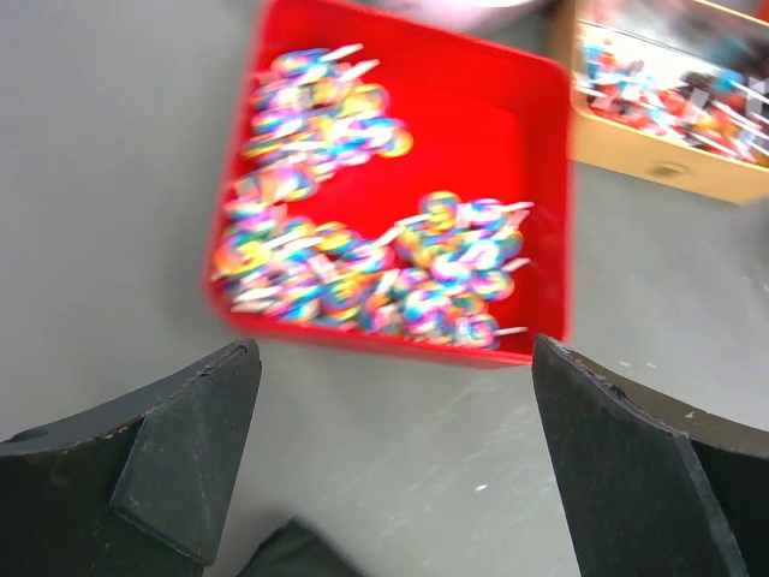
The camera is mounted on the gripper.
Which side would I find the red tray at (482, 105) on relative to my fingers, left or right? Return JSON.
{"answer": "right"}
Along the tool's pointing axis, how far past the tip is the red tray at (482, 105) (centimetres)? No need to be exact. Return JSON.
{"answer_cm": 23}
